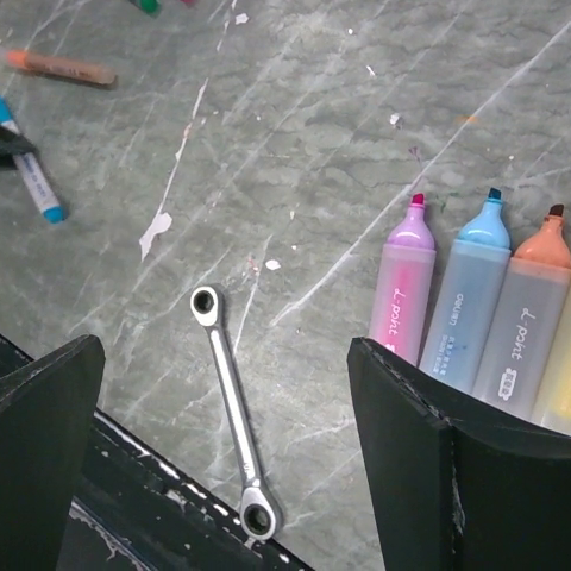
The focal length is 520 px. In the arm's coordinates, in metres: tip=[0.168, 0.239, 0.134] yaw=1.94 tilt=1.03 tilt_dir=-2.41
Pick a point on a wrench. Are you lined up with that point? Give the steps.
Wrench: at (259, 508)
Going straight down, the gripper lands at: (360, 333)
Offset right in the picture ≈ -0.054 m
Offset up in the picture ≈ -0.093 m
Picture right, in the arm's axes = (cos(yaw), sin(yaw)) = (cos(1.94), sin(1.94)) = (-0.361, 0.933)
Picture up, in the arm's axes = (-sin(yaw), cos(yaw)) = (-0.933, -0.361)
Move = offset right · picture right + offset up · picture up = -0.054 · (-0.361, 0.933) + (-0.093) · (-0.933, -0.361) = (0.106, -0.017) m
Goal = tip + move = (0.168, 0.239) + (0.106, -0.017) = (0.274, 0.222) m
Length of the move = √(0.106² + (-0.017)²) = 0.107 m
Lined up (within 0.02 m)? 0.107 ≥ 0.02, so no
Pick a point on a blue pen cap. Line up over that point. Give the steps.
Blue pen cap: at (483, 231)
Going straight down, the gripper lands at: (360, 333)
Offset right in the picture ≈ 0.058 m
Offset up in the picture ≈ 0.045 m
Picture right, in the arm's axes = (cos(yaw), sin(yaw)) = (cos(1.94), sin(1.94)) = (-0.361, 0.933)
Picture up, in the arm's axes = (-sin(yaw), cos(yaw)) = (-0.933, -0.361)
Move = offset right · picture right + offset up · picture up = 0.058 · (-0.361, 0.933) + 0.045 · (-0.933, -0.361) = (-0.063, 0.038) m
Goal = tip + move = (0.168, 0.239) + (-0.063, 0.038) = (0.105, 0.277) m
Length of the move = √((-0.063)² + 0.038²) = 0.074 m
Lined up before moving (within 0.02 m)? 0.074 ≥ 0.02, so no
